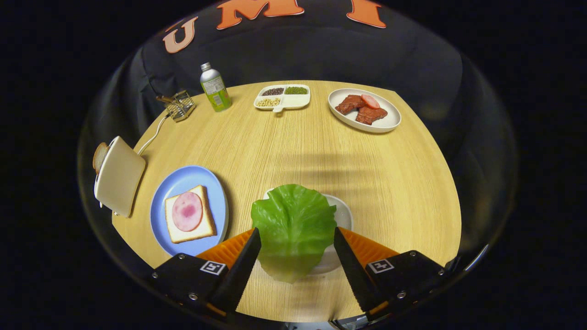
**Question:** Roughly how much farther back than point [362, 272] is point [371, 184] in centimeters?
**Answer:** Roughly 18.5 centimeters farther from the camera.

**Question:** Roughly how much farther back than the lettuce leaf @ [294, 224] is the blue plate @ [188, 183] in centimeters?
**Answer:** Roughly 11.0 centimeters farther from the camera.

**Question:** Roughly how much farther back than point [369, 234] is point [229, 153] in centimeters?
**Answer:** Roughly 10.5 centimeters farther from the camera.

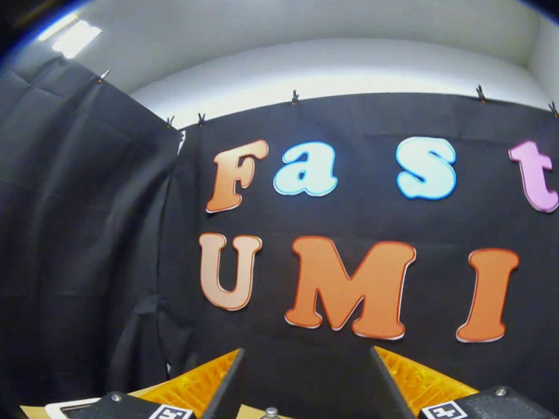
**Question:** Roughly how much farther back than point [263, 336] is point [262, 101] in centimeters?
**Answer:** Roughly 59.0 centimeters farther from the camera.

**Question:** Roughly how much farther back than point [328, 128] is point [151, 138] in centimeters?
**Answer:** Roughly 21.2 centimeters farther from the camera.

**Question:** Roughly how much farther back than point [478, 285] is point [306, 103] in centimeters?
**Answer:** Roughly 55.6 centimeters farther from the camera.

